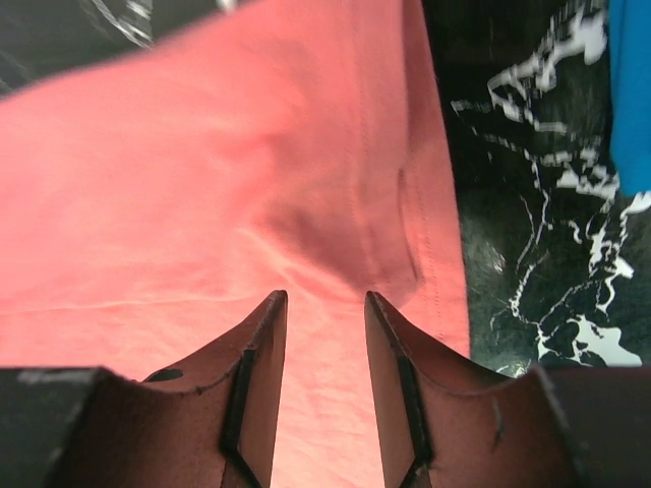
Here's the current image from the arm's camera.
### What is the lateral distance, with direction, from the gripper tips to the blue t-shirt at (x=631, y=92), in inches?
right: 3.6

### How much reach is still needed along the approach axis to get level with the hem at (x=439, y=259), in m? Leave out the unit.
0.028

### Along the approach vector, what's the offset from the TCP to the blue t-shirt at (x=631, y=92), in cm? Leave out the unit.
2.9

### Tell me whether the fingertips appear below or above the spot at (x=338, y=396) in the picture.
Above.

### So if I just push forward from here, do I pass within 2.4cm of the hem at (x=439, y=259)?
No.

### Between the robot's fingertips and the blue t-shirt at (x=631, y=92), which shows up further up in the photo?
The blue t-shirt at (x=631, y=92).

